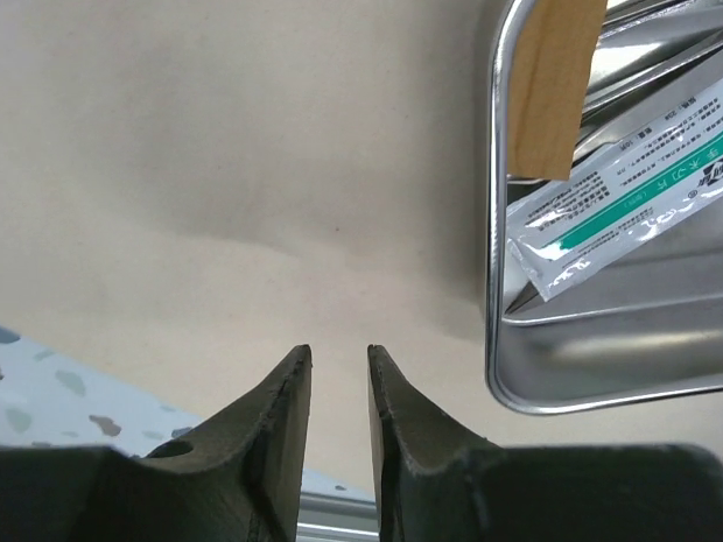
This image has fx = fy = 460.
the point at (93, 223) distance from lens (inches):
6.6
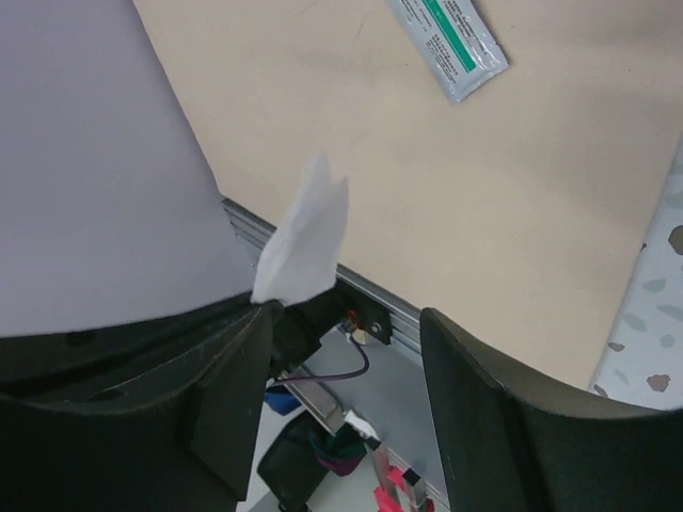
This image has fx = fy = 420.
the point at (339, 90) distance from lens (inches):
13.5
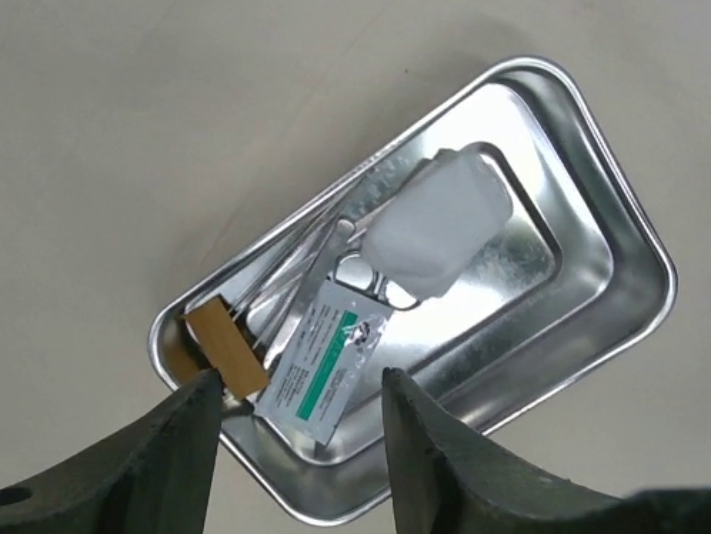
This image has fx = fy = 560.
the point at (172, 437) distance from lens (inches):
3.7
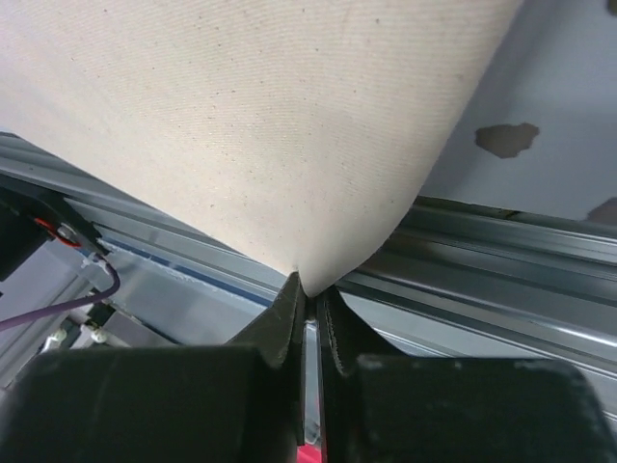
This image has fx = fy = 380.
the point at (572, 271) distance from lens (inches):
3.3
